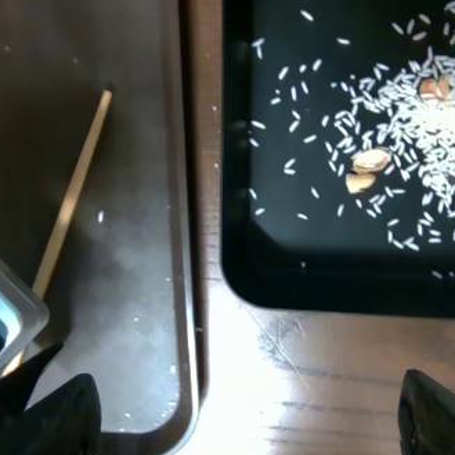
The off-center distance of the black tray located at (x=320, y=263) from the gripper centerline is 4 cm right.
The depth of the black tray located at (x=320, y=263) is 26 cm.
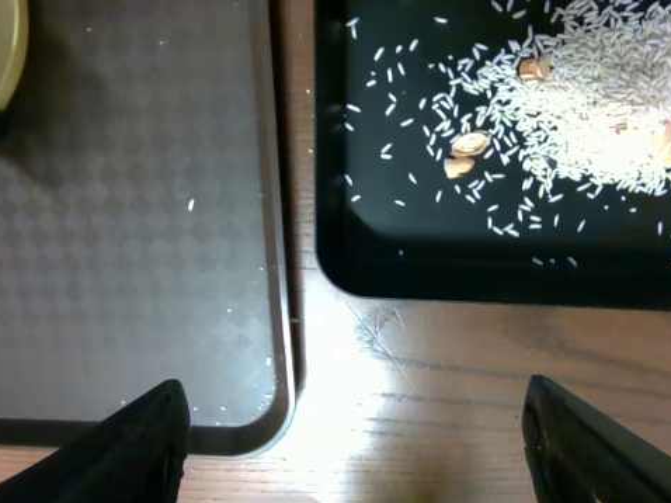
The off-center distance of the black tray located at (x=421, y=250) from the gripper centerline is 4 cm right.
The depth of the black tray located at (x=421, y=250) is 26 cm.
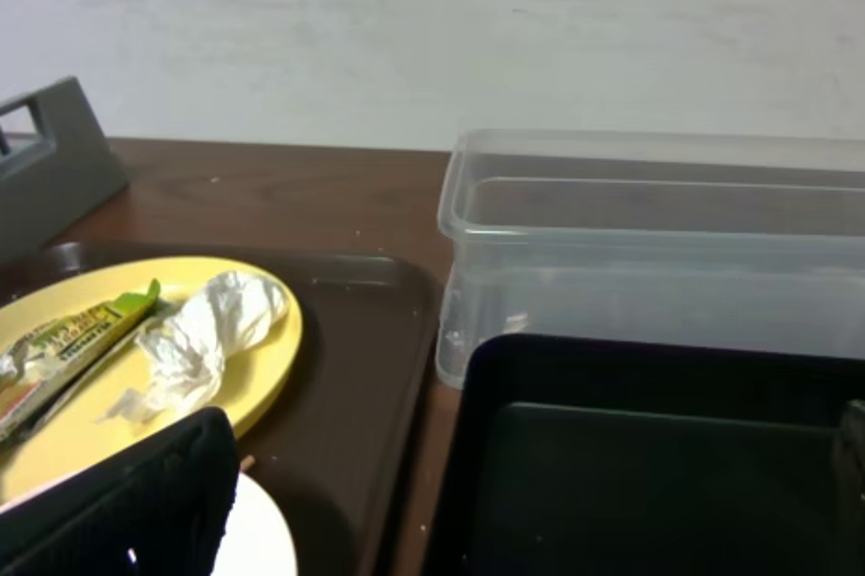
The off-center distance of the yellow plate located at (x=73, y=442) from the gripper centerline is 22 cm left.
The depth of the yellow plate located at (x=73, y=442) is 29 cm.
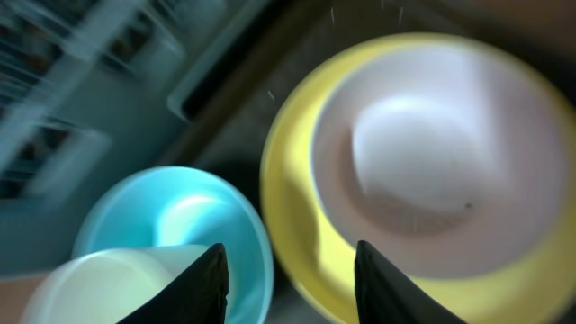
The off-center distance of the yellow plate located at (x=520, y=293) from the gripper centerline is 13 cm right.
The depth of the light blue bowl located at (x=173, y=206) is 21 cm.
